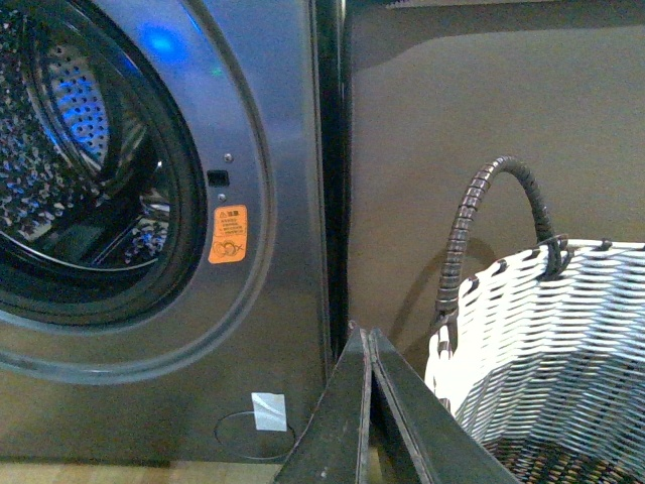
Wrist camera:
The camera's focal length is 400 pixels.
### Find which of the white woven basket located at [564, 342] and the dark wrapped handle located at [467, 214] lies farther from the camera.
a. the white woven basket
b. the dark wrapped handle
a. the white woven basket

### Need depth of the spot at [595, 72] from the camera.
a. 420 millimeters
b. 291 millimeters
b. 291 millimeters

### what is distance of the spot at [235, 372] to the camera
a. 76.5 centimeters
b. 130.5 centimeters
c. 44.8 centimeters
c. 44.8 centimeters

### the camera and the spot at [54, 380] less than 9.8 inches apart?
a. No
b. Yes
a. No

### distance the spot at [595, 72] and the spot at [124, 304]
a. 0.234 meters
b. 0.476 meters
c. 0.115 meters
b. 0.476 meters

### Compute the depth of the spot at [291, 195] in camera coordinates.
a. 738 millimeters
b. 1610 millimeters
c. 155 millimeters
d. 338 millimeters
d. 338 millimeters

